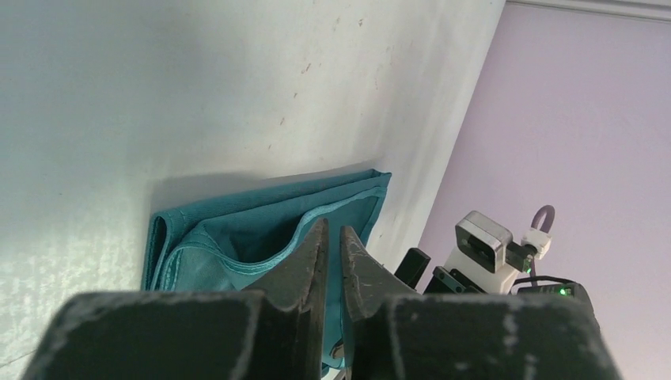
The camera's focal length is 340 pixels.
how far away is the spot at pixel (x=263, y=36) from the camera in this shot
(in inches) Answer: 5.6 in
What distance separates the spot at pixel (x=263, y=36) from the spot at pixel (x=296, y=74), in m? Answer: 0.030 m
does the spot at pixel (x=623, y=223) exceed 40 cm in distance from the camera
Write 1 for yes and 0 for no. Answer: 1
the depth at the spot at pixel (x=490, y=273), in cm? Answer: 29.8 cm
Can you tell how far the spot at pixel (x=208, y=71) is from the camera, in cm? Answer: 12.4 cm
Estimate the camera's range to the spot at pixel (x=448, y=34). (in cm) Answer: 38.5 cm
